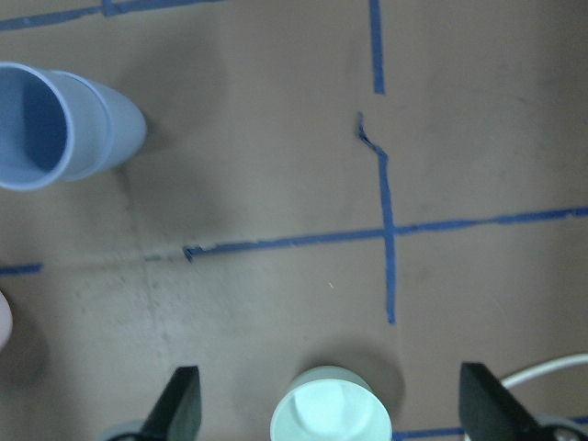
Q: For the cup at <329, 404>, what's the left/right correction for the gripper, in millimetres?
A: 23 millimetres right.
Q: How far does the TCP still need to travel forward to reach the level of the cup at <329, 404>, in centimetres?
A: 28.7 centimetres.
